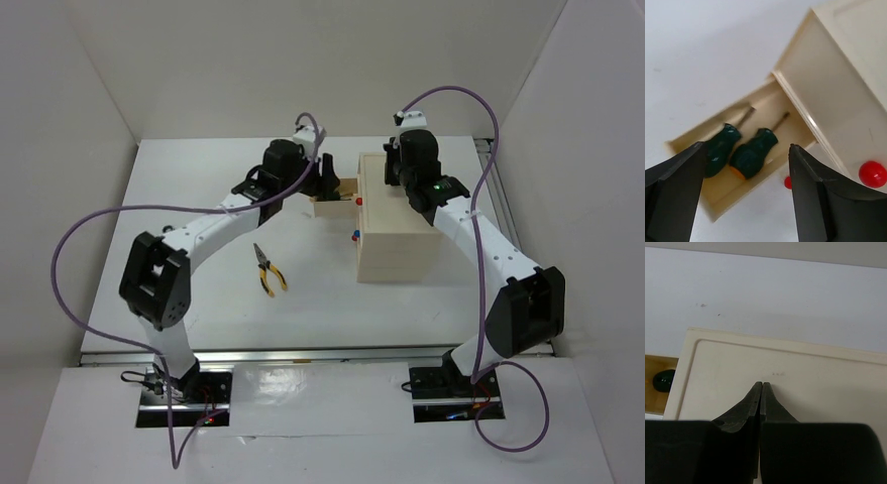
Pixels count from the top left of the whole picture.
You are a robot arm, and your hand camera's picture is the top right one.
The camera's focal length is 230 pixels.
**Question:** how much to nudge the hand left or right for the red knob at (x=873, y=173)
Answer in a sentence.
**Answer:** Measured sideways from the fingers, the position of the red knob at (x=873, y=173) is 9 cm right.

